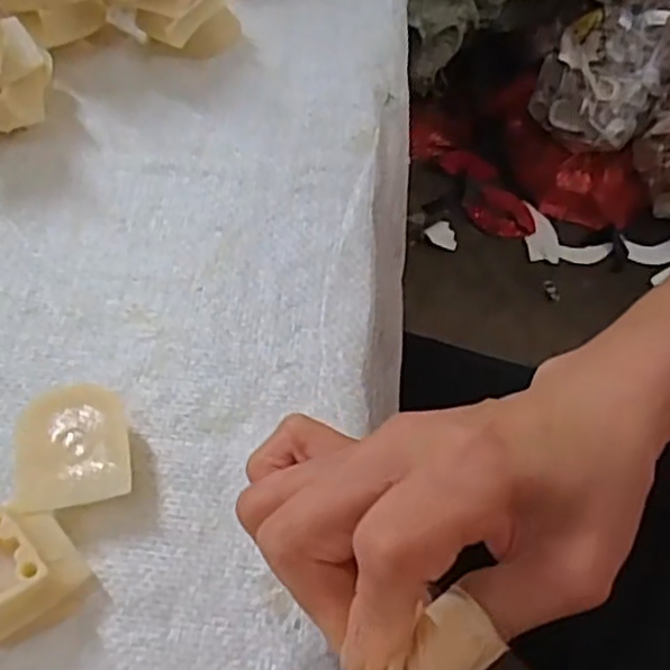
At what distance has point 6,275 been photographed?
1.079 feet

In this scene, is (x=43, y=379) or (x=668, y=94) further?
(x=668, y=94)

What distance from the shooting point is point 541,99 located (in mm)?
1174

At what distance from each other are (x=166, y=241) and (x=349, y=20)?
0.168 metres

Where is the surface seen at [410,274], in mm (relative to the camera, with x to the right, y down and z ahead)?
(119, -93, 1195)

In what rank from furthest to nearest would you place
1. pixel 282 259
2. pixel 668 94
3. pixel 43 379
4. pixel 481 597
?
1. pixel 668 94
2. pixel 282 259
3. pixel 43 379
4. pixel 481 597

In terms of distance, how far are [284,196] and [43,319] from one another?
119mm

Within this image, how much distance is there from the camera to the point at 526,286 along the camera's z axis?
1203 millimetres

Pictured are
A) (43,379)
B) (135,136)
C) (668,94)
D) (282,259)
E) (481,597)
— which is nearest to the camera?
(481,597)

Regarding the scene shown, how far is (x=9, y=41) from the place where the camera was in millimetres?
344

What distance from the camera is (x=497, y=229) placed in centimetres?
125.3

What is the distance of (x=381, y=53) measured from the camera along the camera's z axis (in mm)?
407

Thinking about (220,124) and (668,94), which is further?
(668,94)

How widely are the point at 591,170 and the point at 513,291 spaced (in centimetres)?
23.7

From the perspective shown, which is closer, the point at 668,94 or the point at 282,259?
the point at 282,259

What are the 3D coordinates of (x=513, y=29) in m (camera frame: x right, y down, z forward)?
(0.286, -0.487, 1.241)

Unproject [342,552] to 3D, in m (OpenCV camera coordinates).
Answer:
(0.002, 0.056, 0.190)

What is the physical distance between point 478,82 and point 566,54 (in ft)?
0.607

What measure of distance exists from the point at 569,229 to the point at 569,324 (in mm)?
181

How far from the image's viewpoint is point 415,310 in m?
1.175

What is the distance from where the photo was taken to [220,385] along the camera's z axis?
0.992 feet

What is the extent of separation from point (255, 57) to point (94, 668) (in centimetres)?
29.8

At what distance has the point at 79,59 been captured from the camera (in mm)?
394
